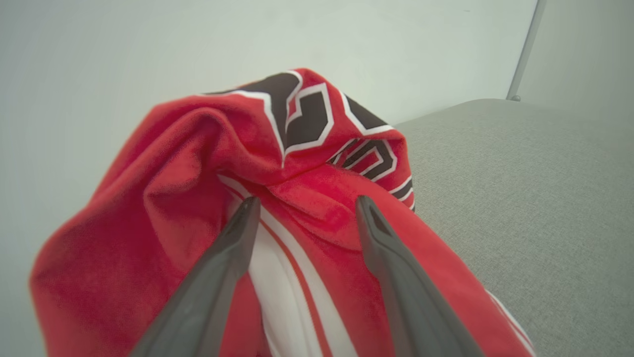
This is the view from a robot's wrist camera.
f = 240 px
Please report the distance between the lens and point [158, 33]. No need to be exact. Measured from the camera, point [158, 33] is 0.29m away.
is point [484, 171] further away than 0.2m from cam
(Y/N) Y
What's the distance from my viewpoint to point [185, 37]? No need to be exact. The z-distance from the camera to point [185, 37] is 0.31m.
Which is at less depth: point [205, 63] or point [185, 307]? In the comparison between point [205, 63] and point [185, 307], the closer to the camera is point [185, 307].
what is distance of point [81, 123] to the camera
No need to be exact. Point [81, 123] sits 0.29m from the camera.
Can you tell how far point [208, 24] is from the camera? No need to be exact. Looking through the camera, point [208, 24] is about 0.31m away.
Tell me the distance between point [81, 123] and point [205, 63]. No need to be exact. The segment joining point [81, 123] and point [205, 63] has a length of 0.18m.
